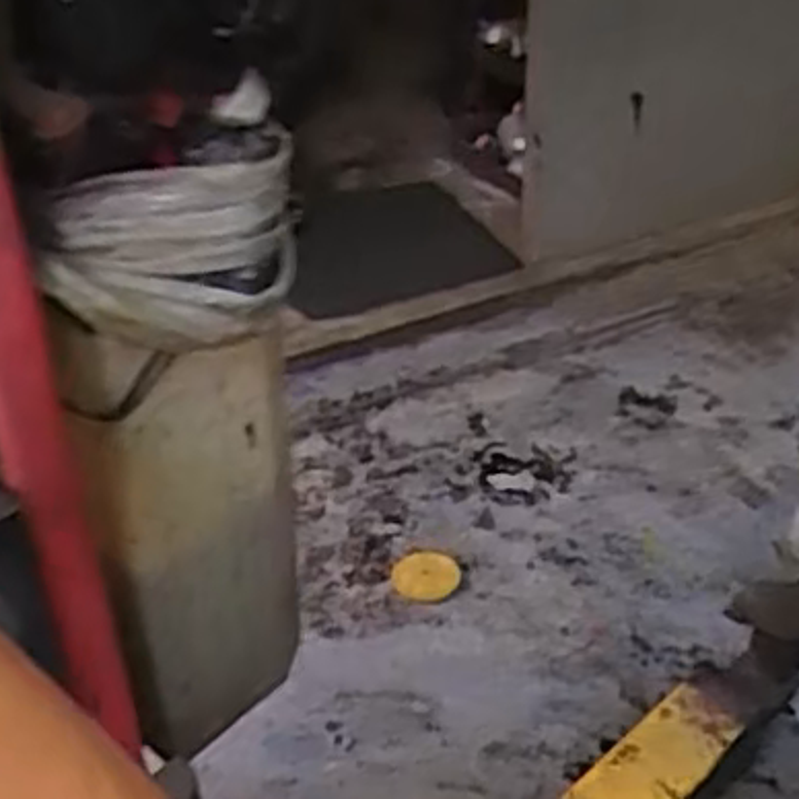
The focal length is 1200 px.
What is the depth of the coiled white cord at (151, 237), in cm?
74.7
